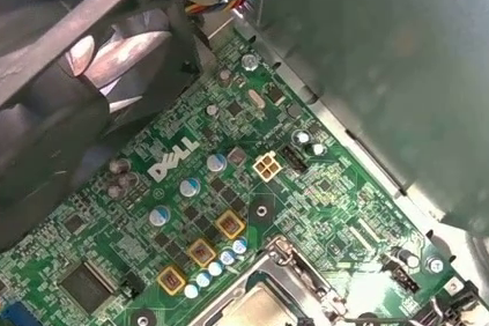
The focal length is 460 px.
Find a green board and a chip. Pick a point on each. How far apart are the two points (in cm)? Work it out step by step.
Green board: at (330, 209), depth ≈ 22.0 cm
Chip: at (86, 284), depth ≈ 20.9 cm
Gap across the image ≈ 11.8 cm
Depth gap = 22.0 − 20.9 = 1.1 cm
Straight-line distance = √(gap across the image² + depth gap²) = √(11.8² + 1.1²) = 11.9 cm
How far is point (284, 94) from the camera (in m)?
0.221
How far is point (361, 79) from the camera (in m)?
0.163
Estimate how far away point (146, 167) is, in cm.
21.5
